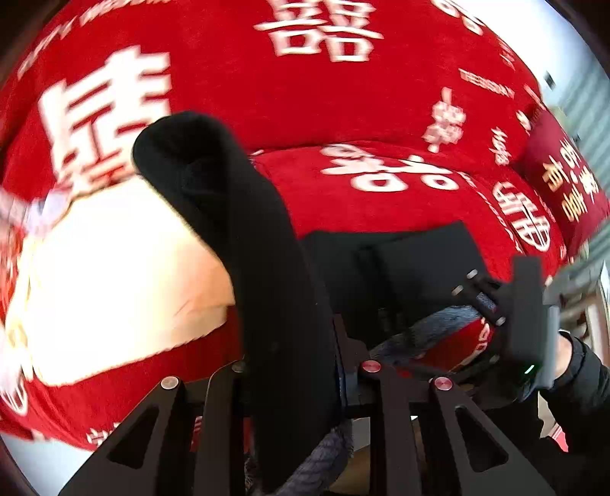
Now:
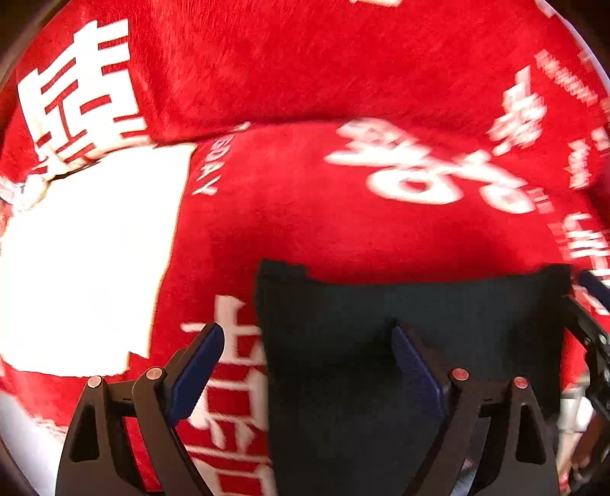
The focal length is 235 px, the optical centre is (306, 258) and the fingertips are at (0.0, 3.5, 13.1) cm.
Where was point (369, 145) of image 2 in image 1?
[346, 160]
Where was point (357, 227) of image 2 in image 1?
[352, 209]
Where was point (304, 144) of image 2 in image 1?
[305, 163]
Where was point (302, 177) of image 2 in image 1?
[310, 185]
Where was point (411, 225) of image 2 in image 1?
[382, 207]
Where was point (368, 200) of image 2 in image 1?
[354, 195]
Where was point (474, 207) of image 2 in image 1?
[419, 190]
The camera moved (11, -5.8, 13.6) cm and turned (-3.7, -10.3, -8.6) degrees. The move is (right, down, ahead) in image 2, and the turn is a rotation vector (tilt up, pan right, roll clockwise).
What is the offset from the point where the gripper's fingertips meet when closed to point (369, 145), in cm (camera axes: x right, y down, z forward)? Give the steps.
In image 1: (346, 160)
Lens distortion: large, but it has little effect on this depth
Without the rotation = (346, 160) rotated by (3.7, 10.3, 8.6) degrees = (410, 147)
Disparity in x = 410 - 369 = 41 px
Pixels from centre = 410 - 306 = 104 px
Depth = (focal length · move right - pixels from centre · move ahead) / disparity = (235 · 11 - 104 · 13.6) / 41 = (2585 - 1414.4) / 41 = 1170.6 / 41 = 28.6 cm
Right of the camera ≈ 8.5 cm
Down from the camera ≈ -15.3 cm
Offset = (right, down, depth) - fingertips = (8.5, -15.3, 28.6) - (0.0, 3.5, 13.1) = (8.5, -18.8, 15.5) cm
Would closing now pinch that exact spot? no
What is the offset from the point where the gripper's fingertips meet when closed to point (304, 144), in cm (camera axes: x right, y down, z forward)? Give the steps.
In image 1: (305, 163)
Lens distortion: small
Without the rotation = (305, 163) rotated by (3.7, 10.3, 8.6) degrees = (364, 147)
Disparity in x = 364 - 304 = 60 px
Pixels from centre = 364 - 306 = 58 px
Depth = (focal length · move right - pixels from centre · move ahead) / disparity = (235 · 11 - 58 · 13.6) / 60 = (2585 - 788.8) / 60 = 1796.2 / 60 = 29.9 cm
Right of the camera ≈ -0.2 cm
Down from the camera ≈ -15.9 cm
Offset = (right, down, depth) - fingertips = (-0.2, -15.9, 29.9) - (0.0, 3.5, 13.1) = (-0.2, -19.4, 16.8) cm
Would closing now pinch that exact spot? no
